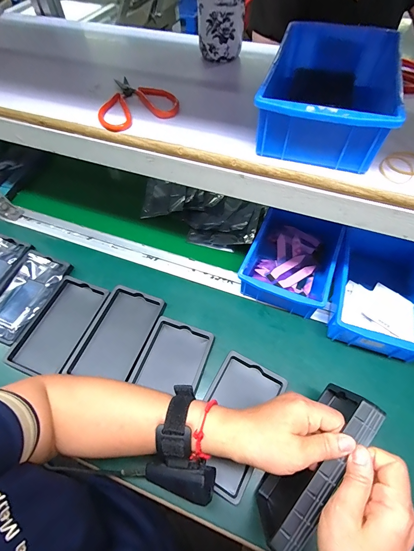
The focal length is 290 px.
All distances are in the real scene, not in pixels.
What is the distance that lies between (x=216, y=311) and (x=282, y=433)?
238 mm

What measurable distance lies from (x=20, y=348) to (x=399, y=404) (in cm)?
55.6

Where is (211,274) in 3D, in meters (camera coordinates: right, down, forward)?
(0.008, -0.001, 0.518)

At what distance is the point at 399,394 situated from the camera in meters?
0.40

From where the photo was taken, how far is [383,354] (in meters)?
0.42

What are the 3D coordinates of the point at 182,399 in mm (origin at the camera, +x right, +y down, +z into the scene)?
(-26, 130, 302)

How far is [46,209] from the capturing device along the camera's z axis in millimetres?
623

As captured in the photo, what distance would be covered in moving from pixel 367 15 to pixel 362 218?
2.120ft

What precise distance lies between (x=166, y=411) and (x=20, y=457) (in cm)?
12.9

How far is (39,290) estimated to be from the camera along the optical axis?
490 mm

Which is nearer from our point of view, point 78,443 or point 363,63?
point 78,443

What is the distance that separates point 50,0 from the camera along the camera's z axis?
1.768ft

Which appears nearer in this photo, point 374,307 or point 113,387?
point 113,387

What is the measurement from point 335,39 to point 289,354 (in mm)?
421

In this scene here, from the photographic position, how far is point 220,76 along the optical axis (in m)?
0.44

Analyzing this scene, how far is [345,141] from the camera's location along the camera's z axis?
0.28 m

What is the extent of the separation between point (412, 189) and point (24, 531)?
42.7 centimetres

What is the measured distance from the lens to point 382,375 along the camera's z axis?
0.41 meters

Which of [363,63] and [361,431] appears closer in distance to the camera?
[361,431]

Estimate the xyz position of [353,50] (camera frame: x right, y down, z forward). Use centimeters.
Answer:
(18.2, -28.1, 36.1)

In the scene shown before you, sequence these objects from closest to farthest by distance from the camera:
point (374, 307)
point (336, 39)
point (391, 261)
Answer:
point (336, 39)
point (374, 307)
point (391, 261)

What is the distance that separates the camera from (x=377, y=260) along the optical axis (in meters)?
0.50

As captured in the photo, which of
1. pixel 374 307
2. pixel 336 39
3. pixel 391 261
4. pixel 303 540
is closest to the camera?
pixel 303 540
